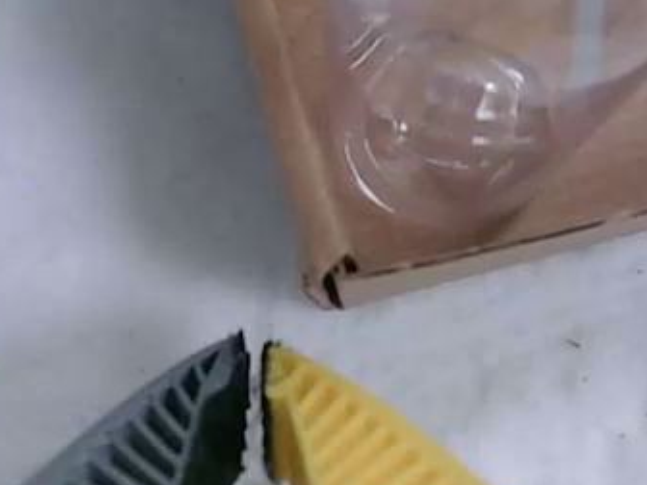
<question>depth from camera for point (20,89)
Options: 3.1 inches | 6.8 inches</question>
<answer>6.8 inches</answer>
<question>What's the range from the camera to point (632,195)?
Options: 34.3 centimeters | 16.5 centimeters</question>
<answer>16.5 centimeters</answer>
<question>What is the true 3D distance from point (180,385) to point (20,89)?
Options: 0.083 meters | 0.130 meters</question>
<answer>0.083 meters</answer>
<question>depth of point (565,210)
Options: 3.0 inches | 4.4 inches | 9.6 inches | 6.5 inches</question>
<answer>6.5 inches</answer>
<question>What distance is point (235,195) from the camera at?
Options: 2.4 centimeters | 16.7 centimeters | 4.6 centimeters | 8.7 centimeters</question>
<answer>16.7 centimeters</answer>
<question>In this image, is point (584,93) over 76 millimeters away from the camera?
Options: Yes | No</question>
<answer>Yes</answer>
